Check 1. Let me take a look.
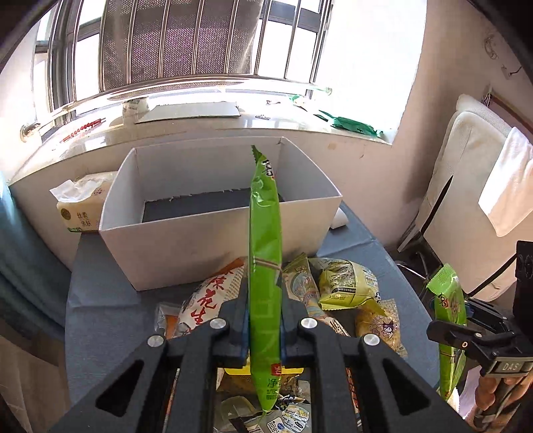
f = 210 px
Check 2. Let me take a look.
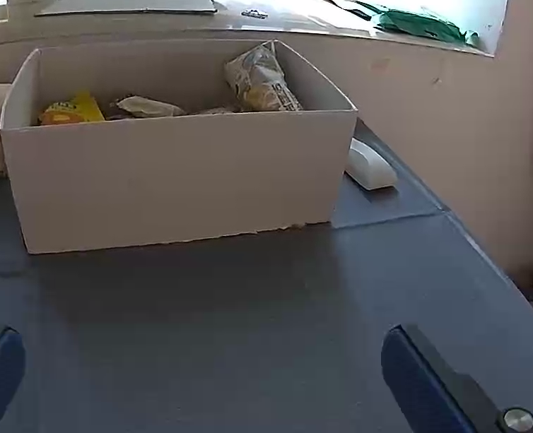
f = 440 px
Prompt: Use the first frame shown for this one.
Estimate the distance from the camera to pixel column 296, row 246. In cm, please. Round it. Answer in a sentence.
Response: The depth is 30 centimetres.

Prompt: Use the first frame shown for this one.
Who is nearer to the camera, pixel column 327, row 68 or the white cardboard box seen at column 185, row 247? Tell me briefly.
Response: Closer: the white cardboard box seen at column 185, row 247

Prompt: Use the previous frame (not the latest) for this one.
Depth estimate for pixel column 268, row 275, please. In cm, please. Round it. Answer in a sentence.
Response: The depth is 10 centimetres.

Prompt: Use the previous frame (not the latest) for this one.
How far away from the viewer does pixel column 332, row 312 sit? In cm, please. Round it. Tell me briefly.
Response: Looks like 26 centimetres.

